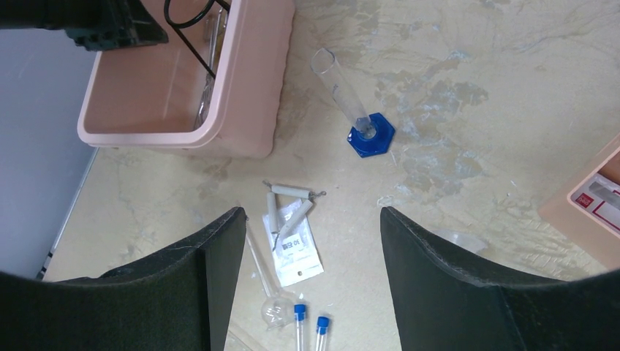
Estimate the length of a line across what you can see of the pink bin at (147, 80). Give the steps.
Real span ≈ 23.2 cm
Opposite edges: (94, 64), (282, 81)
Apparent span = sqrt((282 - 94)^2 + (81 - 64)^2) = 189 px
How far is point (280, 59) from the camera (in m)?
0.431
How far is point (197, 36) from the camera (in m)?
0.515
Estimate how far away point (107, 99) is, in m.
0.398
